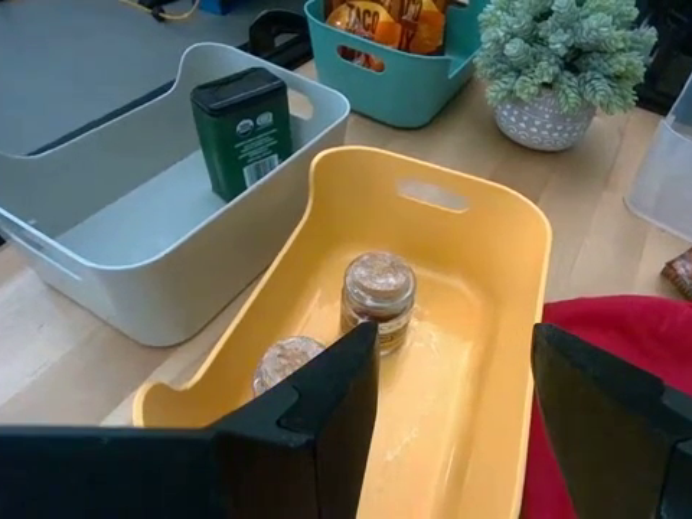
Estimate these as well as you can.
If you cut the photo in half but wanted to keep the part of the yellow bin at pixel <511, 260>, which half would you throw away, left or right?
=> left
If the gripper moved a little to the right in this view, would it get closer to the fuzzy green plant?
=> yes
